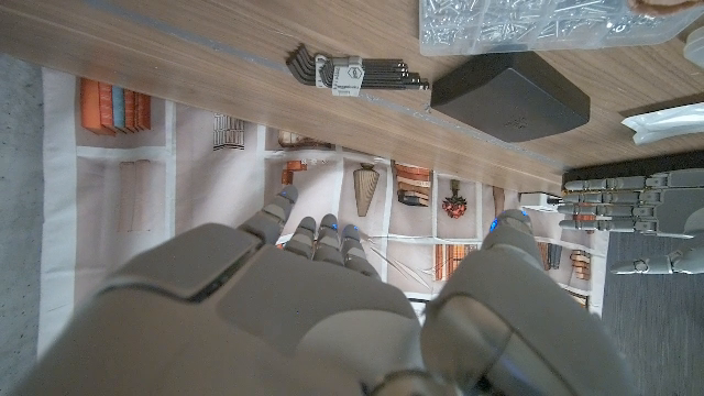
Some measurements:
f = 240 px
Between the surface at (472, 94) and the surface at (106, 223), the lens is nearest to the surface at (472, 94).
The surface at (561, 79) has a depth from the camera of 277 mm.
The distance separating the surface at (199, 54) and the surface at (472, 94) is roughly 351 mm.
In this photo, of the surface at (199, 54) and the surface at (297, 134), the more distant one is the surface at (297, 134).
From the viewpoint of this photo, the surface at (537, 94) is 265 mm away.
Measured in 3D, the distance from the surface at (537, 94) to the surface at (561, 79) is 43 mm.
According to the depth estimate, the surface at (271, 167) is 586 mm from the camera.
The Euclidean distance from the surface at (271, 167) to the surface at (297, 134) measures 97 mm.
